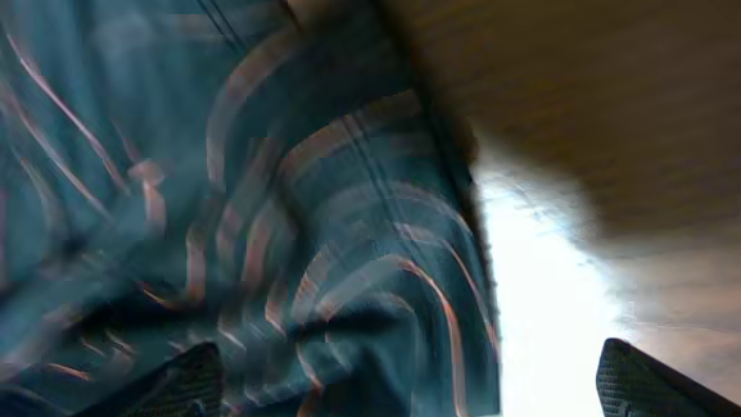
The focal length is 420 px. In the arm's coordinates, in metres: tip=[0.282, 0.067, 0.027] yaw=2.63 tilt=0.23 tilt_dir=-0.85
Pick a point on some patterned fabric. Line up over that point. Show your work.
Patterned fabric: pixel (235, 178)
Spot straight below the gripper: (435, 288)
Error right in the image ≈ -0.066 m
Error up in the image ≈ 0.032 m
Image right, in the arm's axes = (cos(yaw), sin(yaw)) = (cos(2.63), sin(2.63)) = (-0.872, 0.490)
Image up, in the arm's axes = (-sin(yaw), cos(yaw)) = (-0.490, -0.872)
Move = error right × image right + error up × image up = -0.066 × (-0.872, 0.490) + 0.032 × (-0.490, -0.872) = (0.042, -0.060) m
Target = tip + move = (0.282, 0.067) + (0.042, -0.060) = (0.324, 0.007) m
Length of the move = √(0.042² + (-0.060)²) = 0.073 m
Lined up to begin with (within 0.02 m)? 0.073 ≥ 0.02, so no
